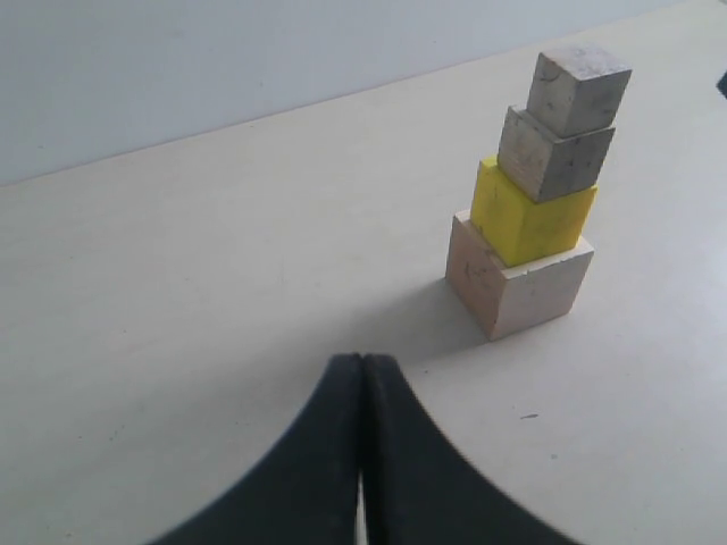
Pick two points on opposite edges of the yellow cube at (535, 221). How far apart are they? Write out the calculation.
Real size ~ 8.2 cm
Edge pixels: (473, 203), (580, 234)
Size in the image = sqrt((580 - 473)**2 + (234 - 203)**2) = 111 px
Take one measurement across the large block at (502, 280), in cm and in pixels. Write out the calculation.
Real size ~ 10.9 cm
Edge pixels: (447, 268), (575, 297)
Size in the image = sqrt((575 - 447)**2 + (297 - 268)**2) = 131 px
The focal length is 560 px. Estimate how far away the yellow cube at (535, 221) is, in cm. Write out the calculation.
Distance from the camera = focal length * real size / size in the image = 560 * 8.2 / 111 = 41.4 cm
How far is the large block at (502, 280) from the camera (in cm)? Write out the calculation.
Distance from the camera = focal length * real size / size in the image = 560 * 10.9 / 131 = 46.6 cm
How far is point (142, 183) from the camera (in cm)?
62.3
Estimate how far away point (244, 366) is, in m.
0.456
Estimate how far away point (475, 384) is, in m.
0.441
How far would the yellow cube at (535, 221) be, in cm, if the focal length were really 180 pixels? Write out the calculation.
Distance from the camera = focal length * real size / size in the image = 180 * 8.2 / 111 = 13.3 cm
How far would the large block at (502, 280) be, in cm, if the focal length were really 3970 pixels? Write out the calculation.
Distance from the camera = focal length * real size / size in the image = 3970 * 10.9 / 131 = 330.3 cm
